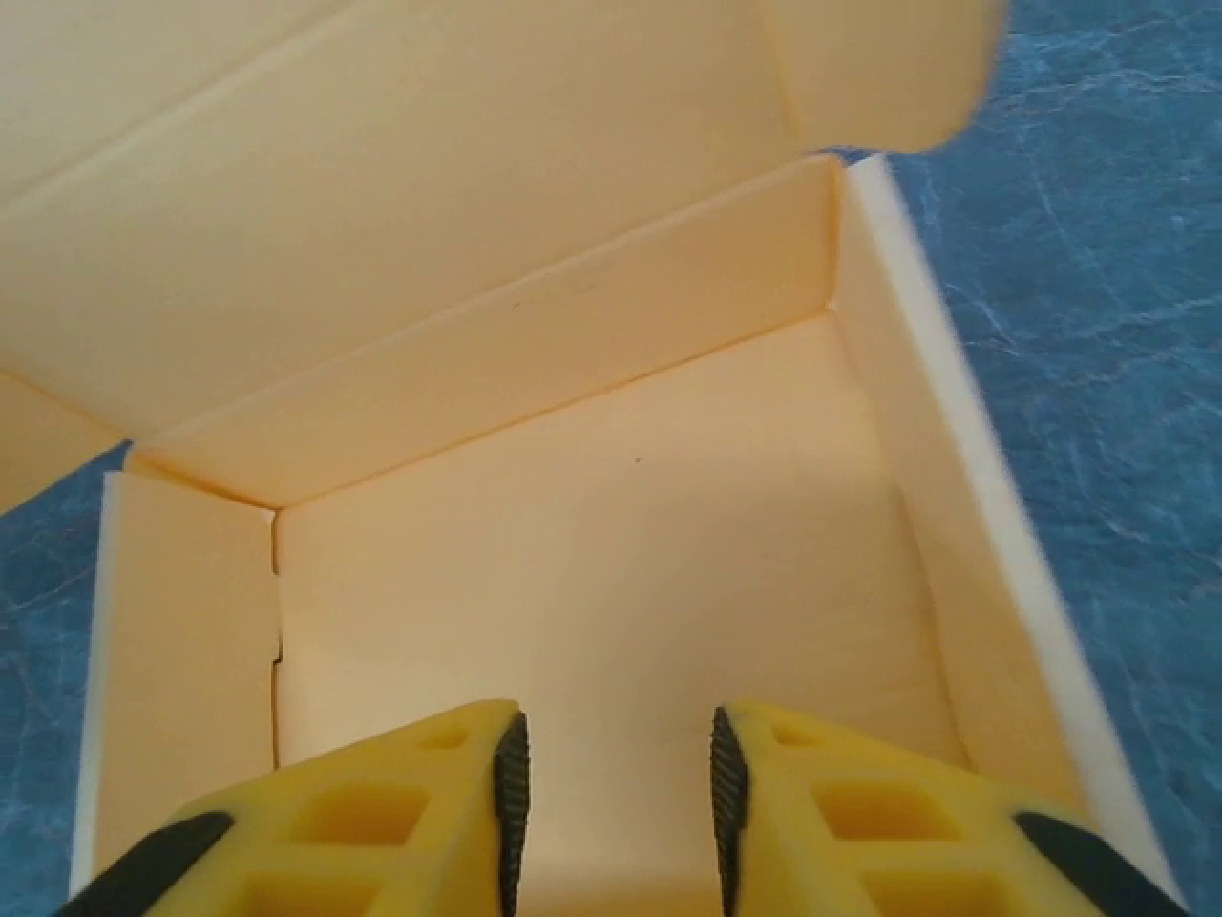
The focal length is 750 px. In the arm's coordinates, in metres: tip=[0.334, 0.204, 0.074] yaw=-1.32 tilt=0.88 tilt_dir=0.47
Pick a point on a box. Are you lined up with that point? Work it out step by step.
Box: at (537, 383)
Where the gripper would land if it went straight down: (698, 744)
Gap right in the picture: about -0.030 m
Gap up in the picture: about 0.075 m
Picture right, in the arm's axes = (cos(yaw), sin(yaw)) = (cos(-1.32), sin(-1.32)) = (0.248, -0.969)
Picture up, in the arm's axes = (-sin(yaw), cos(yaw)) = (0.969, 0.248)
Move = gap right * picture right + gap up * picture up = -0.030 * (0.248, -0.969) + 0.075 * (0.969, 0.248) = (0.065, 0.048) m
Target = tip + move = (0.334, 0.204) + (0.065, 0.048) = (0.399, 0.252) m
Length of the move = sqrt(0.065^2 + 0.048^2) = 0.081 m
Lined up (within 0.02 m)? 0.081 >= 0.02, so no
